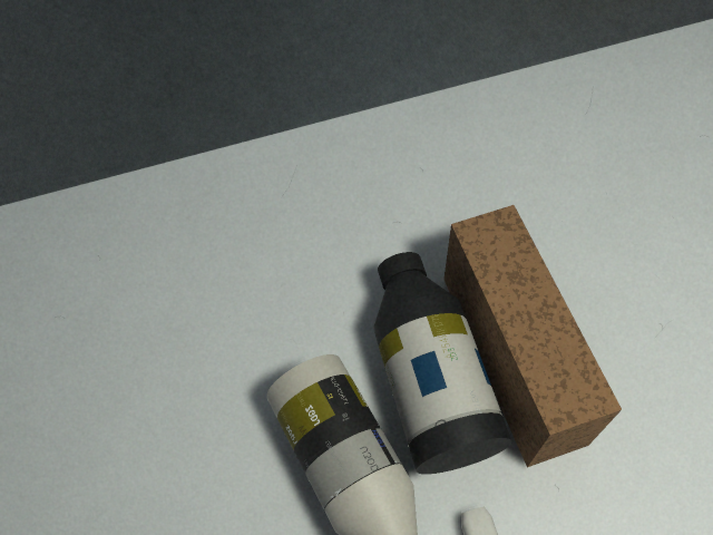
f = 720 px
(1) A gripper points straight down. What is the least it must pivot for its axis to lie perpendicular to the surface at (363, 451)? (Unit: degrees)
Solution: 18 deg
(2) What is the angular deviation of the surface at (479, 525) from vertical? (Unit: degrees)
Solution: 90 deg
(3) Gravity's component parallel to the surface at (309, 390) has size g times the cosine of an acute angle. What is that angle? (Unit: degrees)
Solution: 85 deg
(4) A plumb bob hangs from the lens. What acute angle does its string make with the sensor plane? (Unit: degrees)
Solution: 61 deg
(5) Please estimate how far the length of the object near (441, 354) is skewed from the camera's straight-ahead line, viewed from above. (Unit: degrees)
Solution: 10 deg
